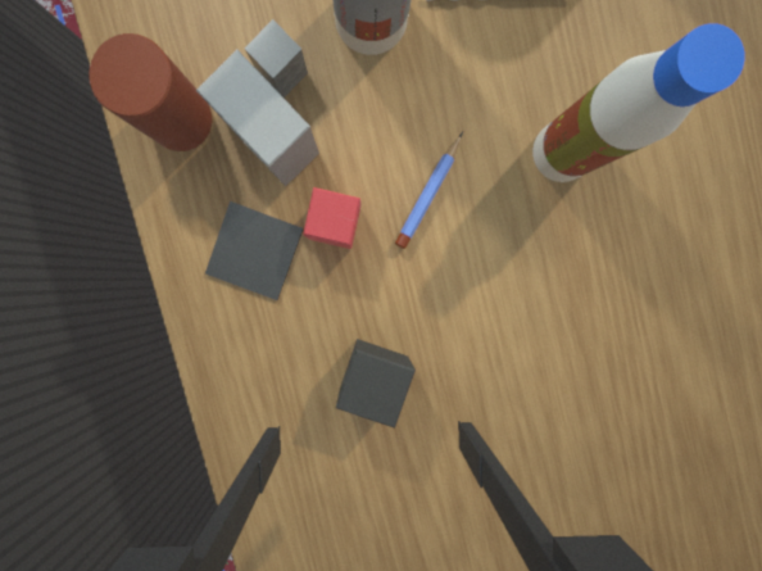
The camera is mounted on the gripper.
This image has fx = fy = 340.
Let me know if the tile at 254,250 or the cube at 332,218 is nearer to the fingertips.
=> cube
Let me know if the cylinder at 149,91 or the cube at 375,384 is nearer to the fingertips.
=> cube
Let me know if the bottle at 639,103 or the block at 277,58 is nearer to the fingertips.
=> bottle
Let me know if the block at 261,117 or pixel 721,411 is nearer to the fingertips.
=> block at 261,117
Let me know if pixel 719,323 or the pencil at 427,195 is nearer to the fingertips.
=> pencil at 427,195
